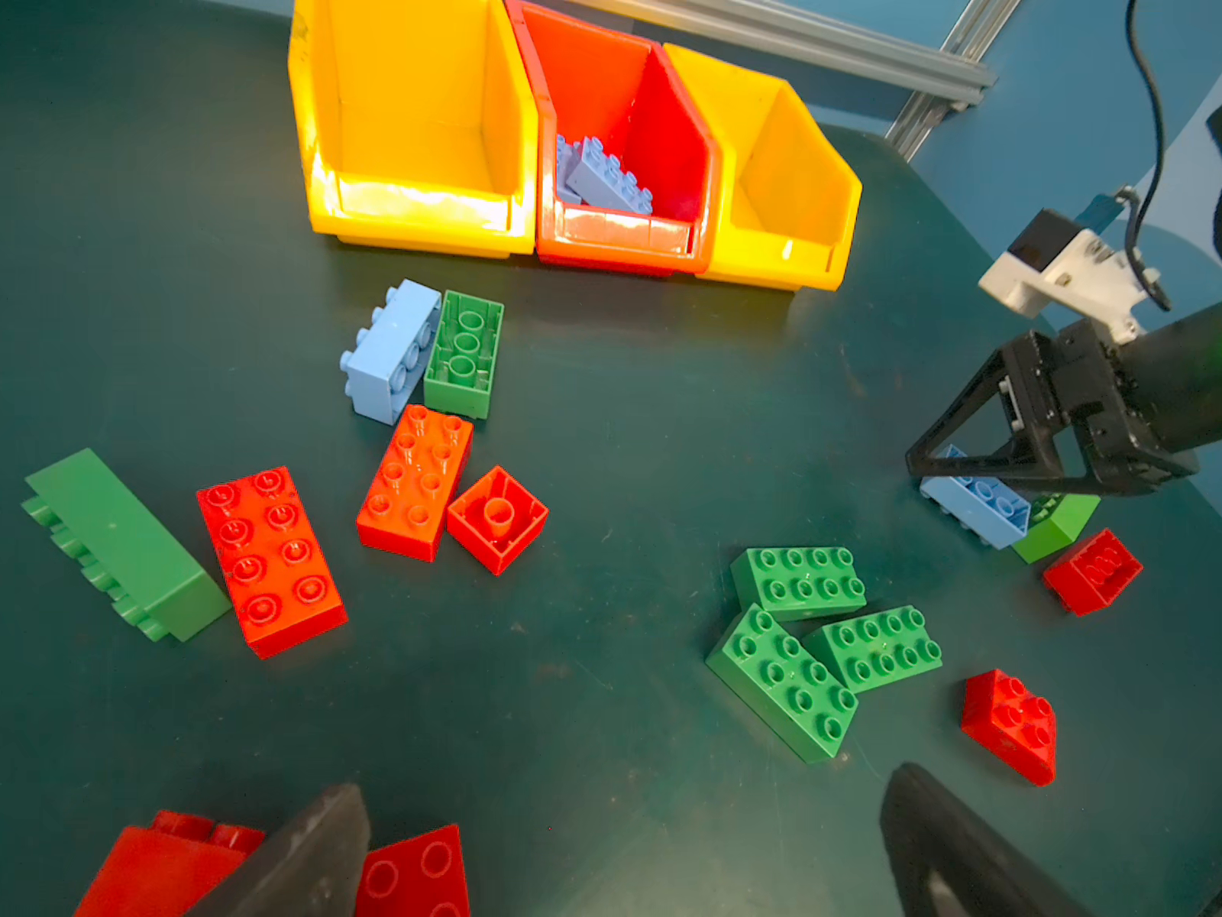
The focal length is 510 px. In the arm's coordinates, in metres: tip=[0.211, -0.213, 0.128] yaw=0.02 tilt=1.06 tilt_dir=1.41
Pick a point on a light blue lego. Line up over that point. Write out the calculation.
Light blue lego: at (383, 367)
Spot straight below the gripper: (510, 820)
Gap right in the picture ≈ -0.079 m
Gap up in the picture ≈ 0.162 m
Picture right, in the arm's axes = (cos(yaw), sin(yaw)) = (cos(0.02), sin(0.02)) = (1.000, 0.020)
Picture up, in the arm's axes = (-sin(yaw), cos(yaw)) = (-0.020, 1.000)
Move = gap right × picture right + gap up × picture up = -0.079 × (1.000, 0.020) + 0.162 × (-0.020, 1.000) = (-0.082, 0.160) m
Goal = tip + move = (0.211, -0.213) + (-0.082, 0.160) = (0.129, -0.053) m
Length of the move = √((-0.082)² + 0.160²) = 0.180 m
Lined up to begin with (within 0.02 m)? 0.180 ≥ 0.02, so no
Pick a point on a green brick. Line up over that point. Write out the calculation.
Green brick: at (83, 504)
Spot straight below the gripper: (510, 820)
Gap right in the picture ≈ -0.156 m
Gap up in the picture ≈ 0.083 m
Picture right, in the arm's axes = (cos(yaw), sin(yaw)) = (cos(0.02), sin(0.02)) = (1.000, 0.020)
Picture up, in the arm's axes = (-sin(yaw), cos(yaw)) = (-0.020, 1.000)
Move = gap right × picture right + gap up × picture up = -0.156 × (1.000, 0.020) + 0.083 × (-0.020, 1.000) = (-0.158, 0.080) m
Goal = tip + move = (0.211, -0.213) + (-0.158, 0.080) = (0.053, -0.133) m
Length of the move = √((-0.158)² + 0.080²) = 0.177 m
Lined up to begin with (within 0.02 m)? 0.177 ≥ 0.02, so no
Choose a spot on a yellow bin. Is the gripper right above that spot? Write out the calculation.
Yellow bin: at (408, 84)
Spot straight below the gripper: (510, 820)
Gap right in the picture ≈ -0.119 m
Gap up in the picture ≈ 0.411 m
Picture right, in the arm's axes = (cos(yaw), sin(yaw)) = (cos(0.02), sin(0.02)) = (1.000, 0.020)
Picture up, in the arm's axes = (-sin(yaw), cos(yaw)) = (-0.020, 1.000)
Move = gap right × picture right + gap up × picture up = -0.119 × (1.000, 0.020) + 0.411 × (-0.020, 1.000) = (-0.127, 0.409) m
Goal = tip + move = (0.211, -0.213) + (-0.127, 0.409) = (0.084, 0.196) m
Length of the move = √((-0.127)² + 0.409²) = 0.428 m
Lined up (within 0.02 m)? 0.428 ≥ 0.02, so no
